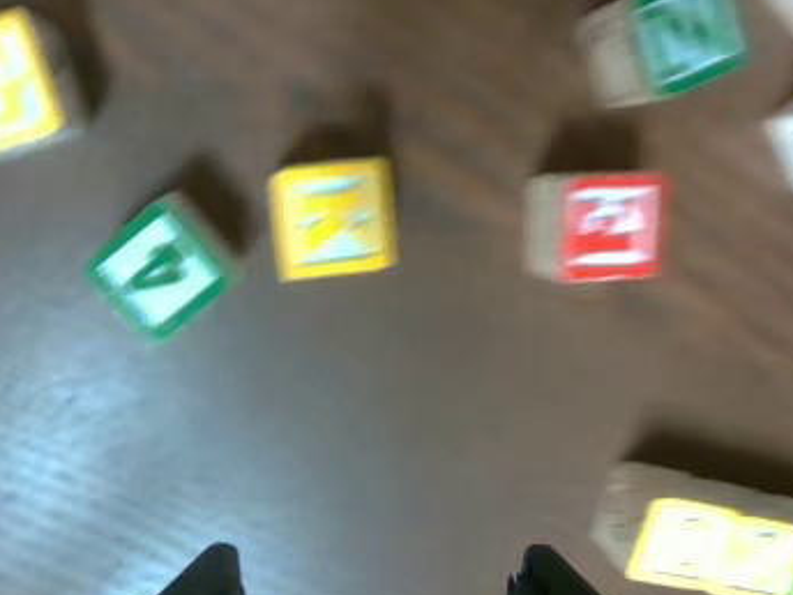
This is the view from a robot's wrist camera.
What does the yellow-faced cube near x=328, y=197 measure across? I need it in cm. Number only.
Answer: 3.2
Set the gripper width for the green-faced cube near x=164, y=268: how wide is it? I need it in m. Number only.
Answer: 0.033
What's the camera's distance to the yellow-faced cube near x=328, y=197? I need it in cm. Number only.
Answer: 20.5
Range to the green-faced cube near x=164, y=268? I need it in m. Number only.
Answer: 0.205
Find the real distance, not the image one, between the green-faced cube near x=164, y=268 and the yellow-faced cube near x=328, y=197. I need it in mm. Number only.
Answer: 49
